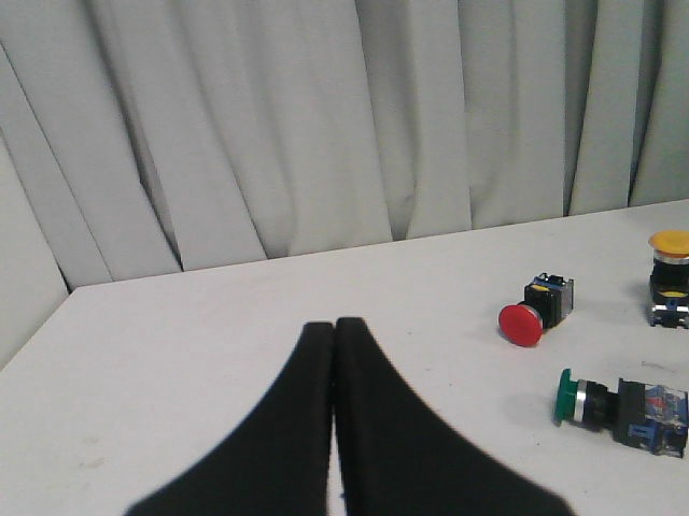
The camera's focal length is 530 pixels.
[request] Would pixel (x=88, y=129) be more than 0.5 m from the camera in this shot? True or false?
[reply] True.
[request] More than 0.2 m between the camera and the side-lying red button @ (x=519, y=324)? True or false?
[reply] True.
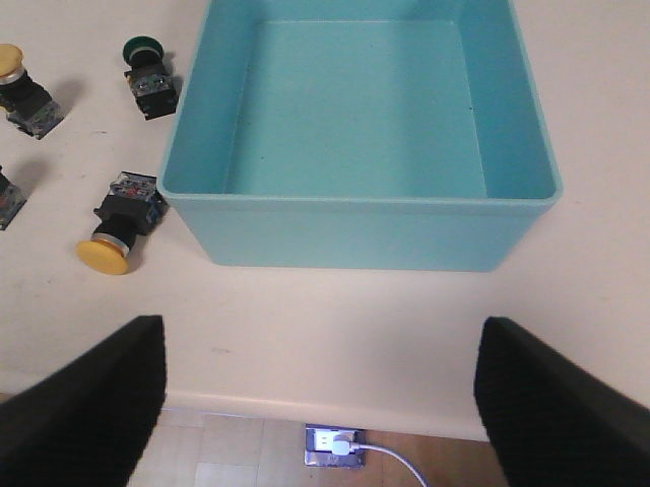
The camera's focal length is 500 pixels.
[request] Would pixel (x=94, y=26) be more than 1 m from the camera in this shot? True or false?
[reply] False.
[request] More than 0.6 m between the camera and pixel (x=189, y=80)? True or false?
[reply] False.
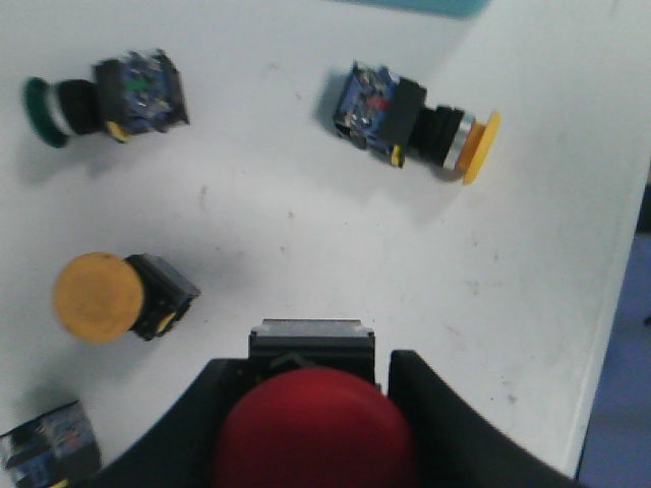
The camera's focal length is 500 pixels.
[request] Would pixel (x=210, y=151) be more than 0.64 m from the camera in this shot? True or false?
[reply] False.
[request] More than 0.44 m between the camera and the yellow button @ (x=112, y=296)? True or false?
[reply] False.
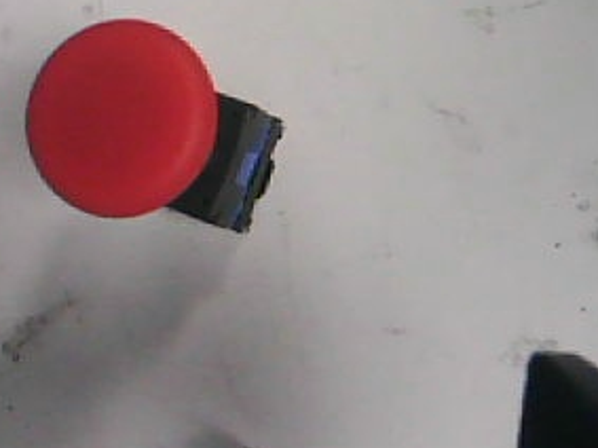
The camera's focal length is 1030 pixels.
[request] Would pixel (x=89, y=383) be more than 0.4 m from the camera in this shot? True or false?
[reply] False.
[request] More than 0.5 m between the camera and the red button @ (x=119, y=117)? True or false?
[reply] False.
